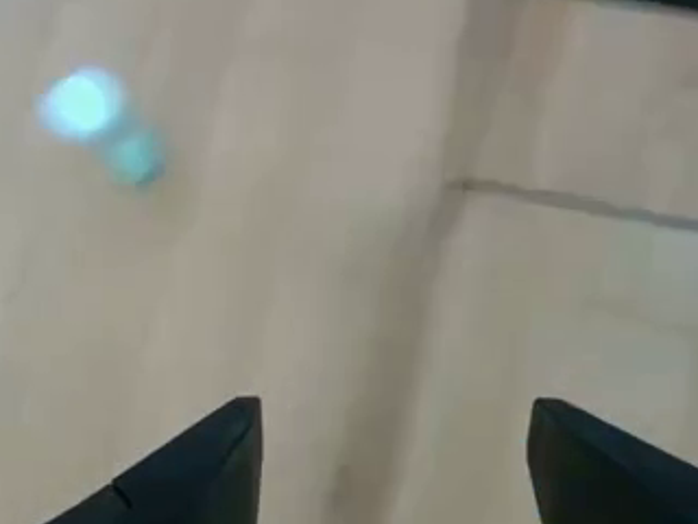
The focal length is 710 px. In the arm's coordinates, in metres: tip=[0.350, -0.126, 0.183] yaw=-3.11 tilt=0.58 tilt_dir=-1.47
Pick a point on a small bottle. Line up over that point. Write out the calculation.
Small bottle: pixel (88, 114)
Spot straight below the gripper: (376, 469)
Offset right in the image: about -0.108 m
Offset up in the image: about 0.129 m
Image right, in the arm's axes = (cos(yaw), sin(yaw)) = (cos(-3.11), sin(-3.11)) = (-1.000, -0.032)
Image up, in the arm's axes = (-sin(yaw), cos(yaw)) = (0.032, -1.000)
Move = offset right * image right + offset up * image up = -0.108 * (-1.000, -0.032) + 0.129 * (0.032, -1.000) = (0.112, -0.126) m
Goal = tip + move = (0.350, -0.126) + (0.112, -0.126) = (0.462, -0.252) m
Distance to move = sqrt(0.112^2 + (-0.126)^2) = 0.169 m
Already lined up (within 0.02 m)? 0.169 >= 0.02, so no
